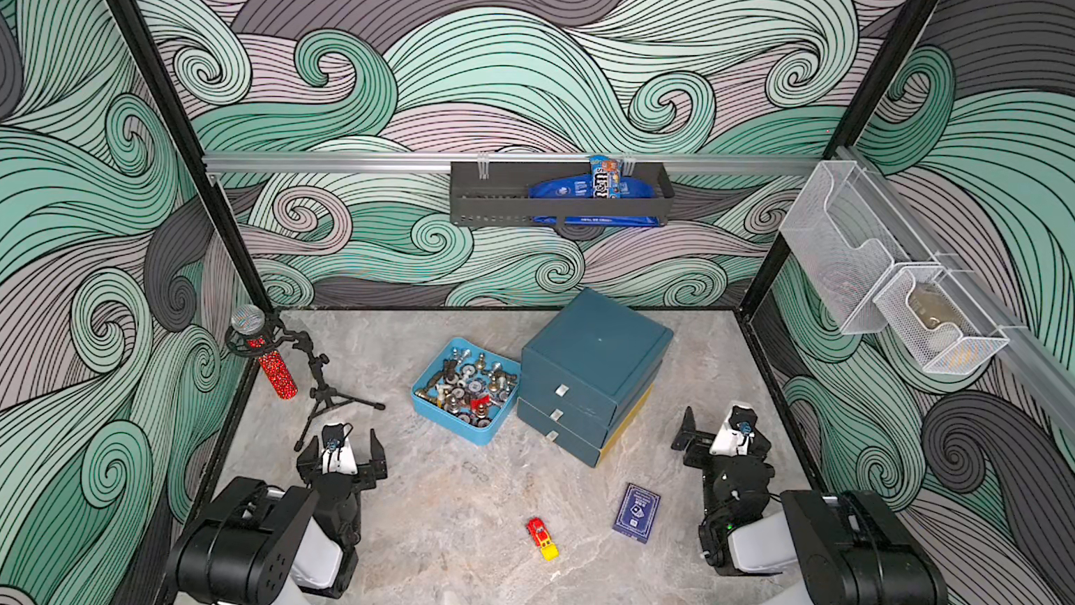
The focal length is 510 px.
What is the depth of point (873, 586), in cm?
44.5
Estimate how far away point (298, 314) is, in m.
1.239
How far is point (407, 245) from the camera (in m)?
1.145
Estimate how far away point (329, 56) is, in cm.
84.7
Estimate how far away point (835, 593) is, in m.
0.458
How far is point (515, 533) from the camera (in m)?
0.889
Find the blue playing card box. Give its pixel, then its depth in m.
(637, 510), 0.890 m
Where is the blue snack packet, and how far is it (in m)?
(569, 185), 0.949 m
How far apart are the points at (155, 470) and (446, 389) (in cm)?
53.7
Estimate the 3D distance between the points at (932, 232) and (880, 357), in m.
0.220
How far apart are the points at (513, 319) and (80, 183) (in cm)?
82.8
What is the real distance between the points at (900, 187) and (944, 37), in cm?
21.1
